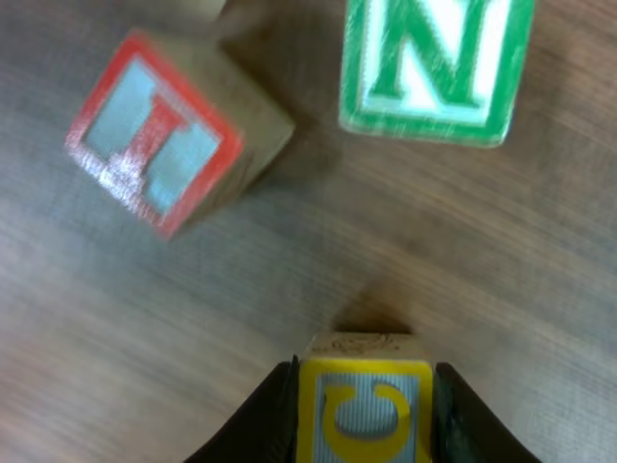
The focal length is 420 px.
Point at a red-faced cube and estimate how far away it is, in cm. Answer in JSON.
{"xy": [180, 130], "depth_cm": 8.1}
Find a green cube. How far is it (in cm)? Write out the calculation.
Pixel: (435, 50)
Edges: (344, 61), (520, 74)
Span in the image = √((520 − 344)² + (74 − 61)²) = 176 px
Physical span ≈ 2.9 cm
Depth = focal length × physical span / span in the image = 420 × 2.9 / 176 = 6.9 cm
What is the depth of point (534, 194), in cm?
10.3
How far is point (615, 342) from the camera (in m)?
0.11
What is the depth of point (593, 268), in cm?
10.6
